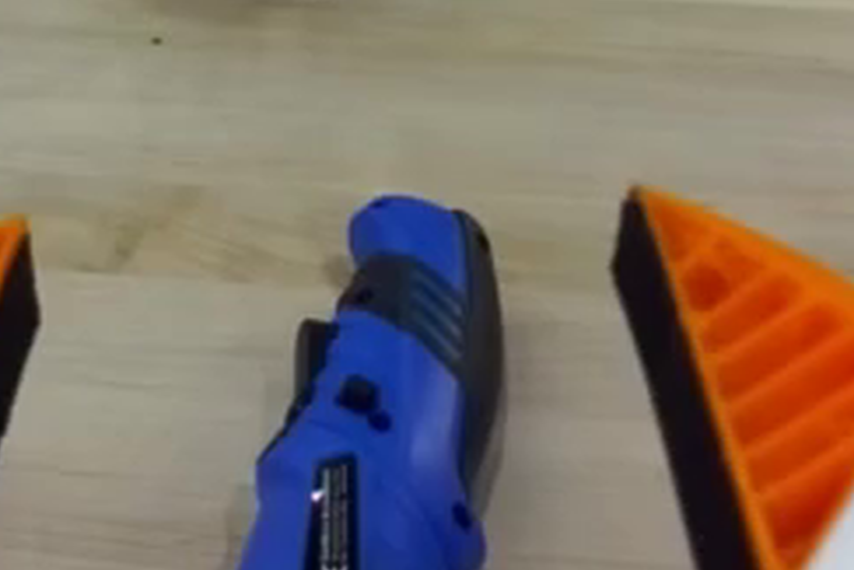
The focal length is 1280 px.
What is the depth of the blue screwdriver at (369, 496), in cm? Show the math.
True size ≈ 5.5 cm
Edge pixels: (255, 470), (480, 523)
Apparent size = √((480 − 255)² + (523 − 470)²) = 231 px
Depth = focal length × true size ÷ apparent size = 1280 × 5.5 ÷ 231 = 30.5 cm
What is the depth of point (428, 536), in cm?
29.2
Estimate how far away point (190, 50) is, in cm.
51.0
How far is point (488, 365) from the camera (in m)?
0.34
